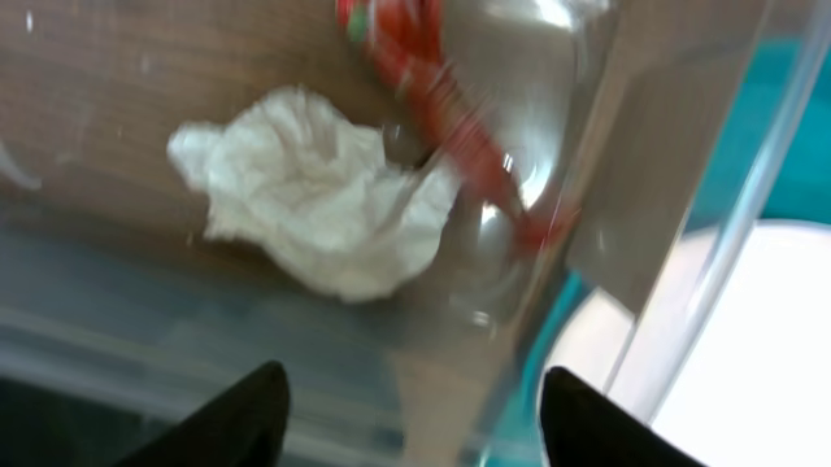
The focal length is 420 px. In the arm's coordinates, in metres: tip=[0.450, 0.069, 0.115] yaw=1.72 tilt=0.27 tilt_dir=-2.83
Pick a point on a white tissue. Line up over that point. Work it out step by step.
White tissue: at (344, 215)
Spot straight below the gripper: (424, 272)
Offset right in the image ≈ -0.030 m
Offset up in the image ≈ 0.027 m
Image right, in the arm's axes = (cos(yaw), sin(yaw)) = (cos(1.72), sin(1.72)) = (-0.149, 0.989)
Image up, in the arm's axes = (-sin(yaw), cos(yaw)) = (-0.989, -0.149)
Move = offset right · image right + offset up · image up = -0.030 · (-0.149, 0.989) + 0.027 · (-0.989, -0.149) = (-0.022, -0.034) m
Target = tip + move = (0.450, 0.069) + (-0.022, -0.034) = (0.428, 0.035) m
Distance to move = √((-0.022)² + (-0.034)²) = 0.040 m
Lined up to begin with (within 0.02 m)? 0.040 ≥ 0.02, so no
